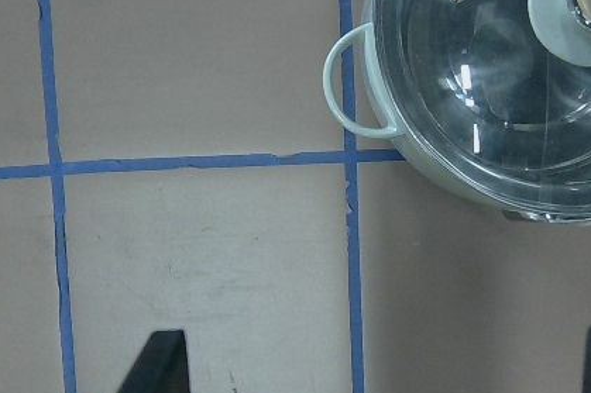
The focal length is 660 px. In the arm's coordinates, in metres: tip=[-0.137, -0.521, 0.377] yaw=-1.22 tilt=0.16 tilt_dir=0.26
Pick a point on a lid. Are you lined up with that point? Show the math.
Lid: at (574, 20)
Spot straight below the gripper: (356, 212)
Gap right in the image ≈ 0.111 m
Gap up in the image ≈ 0.114 m
Image right, in the arm's axes = (cos(yaw), sin(yaw)) = (cos(-1.22), sin(-1.22)) = (0.344, -0.939)
Image up, in the arm's axes = (-sin(yaw), cos(yaw)) = (0.939, 0.344)
Move = gap right · image right + gap up · image up = 0.111 · (0.344, -0.939) + 0.114 · (0.939, 0.344) = (0.145, -0.065) m
Target = tip + move = (-0.137, -0.521) + (0.145, -0.065) = (0.008, -0.586) m
Length of the move = √(0.145² + (-0.065)²) = 0.159 m
Lined up (within 0.02 m)? 0.159 ≥ 0.02, so no
